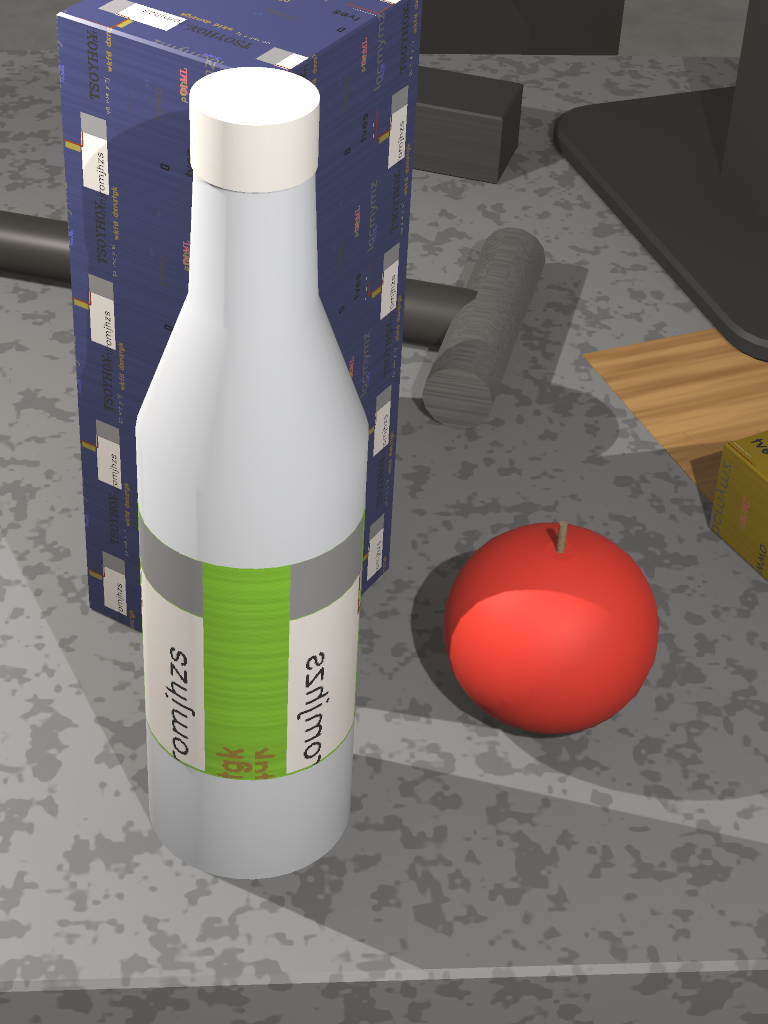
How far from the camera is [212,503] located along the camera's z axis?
1.661 feet

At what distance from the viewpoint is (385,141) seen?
587 millimetres

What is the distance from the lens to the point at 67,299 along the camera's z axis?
831 mm

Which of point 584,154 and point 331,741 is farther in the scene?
point 584,154

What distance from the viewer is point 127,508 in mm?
641

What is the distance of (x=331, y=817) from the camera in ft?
1.934

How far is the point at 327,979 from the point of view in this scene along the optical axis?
562 millimetres

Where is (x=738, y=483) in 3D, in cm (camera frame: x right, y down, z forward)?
(12.2, -1.0, 70.4)

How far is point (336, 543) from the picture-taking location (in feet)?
1.725

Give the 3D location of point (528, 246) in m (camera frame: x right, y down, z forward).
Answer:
(0.059, -0.108, 0.832)

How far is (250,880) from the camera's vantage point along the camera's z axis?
587mm

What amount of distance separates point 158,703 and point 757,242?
415 mm

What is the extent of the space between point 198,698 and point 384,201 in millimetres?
158

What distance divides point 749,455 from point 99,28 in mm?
276

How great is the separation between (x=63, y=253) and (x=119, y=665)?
22.9 centimetres

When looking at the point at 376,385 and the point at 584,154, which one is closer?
the point at 376,385

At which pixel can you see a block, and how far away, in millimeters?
(465, 124), 910 millimeters
